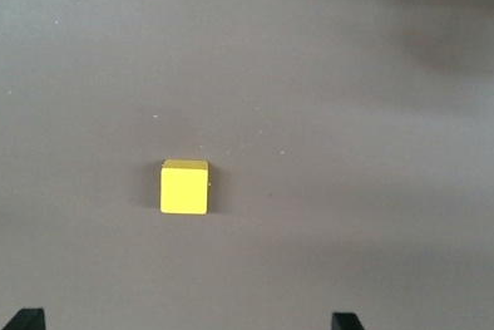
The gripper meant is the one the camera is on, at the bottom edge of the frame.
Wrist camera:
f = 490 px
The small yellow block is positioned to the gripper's left.
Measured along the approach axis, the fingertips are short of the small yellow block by 35.4 cm.
